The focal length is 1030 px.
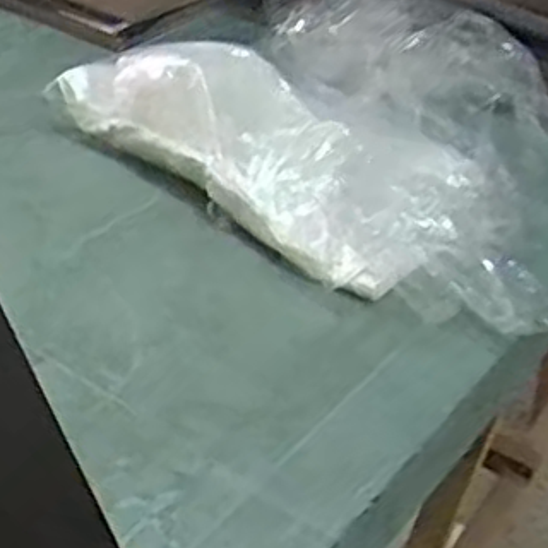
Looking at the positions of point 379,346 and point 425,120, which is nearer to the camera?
point 379,346

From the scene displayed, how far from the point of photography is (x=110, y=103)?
3.219 feet

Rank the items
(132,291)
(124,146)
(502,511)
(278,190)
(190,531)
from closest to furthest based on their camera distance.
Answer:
1. (190,531)
2. (132,291)
3. (278,190)
4. (124,146)
5. (502,511)

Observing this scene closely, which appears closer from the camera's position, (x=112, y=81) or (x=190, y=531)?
(x=190, y=531)

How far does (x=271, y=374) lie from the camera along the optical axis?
0.76 m

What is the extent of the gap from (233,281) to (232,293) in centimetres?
1.8

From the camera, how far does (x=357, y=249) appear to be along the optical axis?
32.91 inches

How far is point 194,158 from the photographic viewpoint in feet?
3.02

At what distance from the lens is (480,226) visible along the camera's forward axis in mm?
851

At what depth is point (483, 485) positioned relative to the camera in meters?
1.77

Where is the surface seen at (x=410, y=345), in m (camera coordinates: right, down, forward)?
(0.103, 0.054, 0.795)

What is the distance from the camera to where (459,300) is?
820 millimetres

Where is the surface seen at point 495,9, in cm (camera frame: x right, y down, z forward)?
(24.0, -28.8, 115.2)

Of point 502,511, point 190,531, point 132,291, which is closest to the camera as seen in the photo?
point 190,531

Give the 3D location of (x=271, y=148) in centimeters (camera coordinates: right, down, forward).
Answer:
(-0.3, -10.9, 89.8)

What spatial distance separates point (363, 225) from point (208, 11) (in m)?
0.43

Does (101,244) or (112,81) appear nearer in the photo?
(101,244)

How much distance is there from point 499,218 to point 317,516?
1.096ft

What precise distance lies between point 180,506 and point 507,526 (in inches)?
50.66

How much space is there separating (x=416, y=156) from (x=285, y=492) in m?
0.35

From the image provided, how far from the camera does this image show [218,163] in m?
0.91

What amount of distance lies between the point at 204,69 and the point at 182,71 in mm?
21

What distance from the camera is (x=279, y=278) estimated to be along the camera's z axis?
2.833 ft
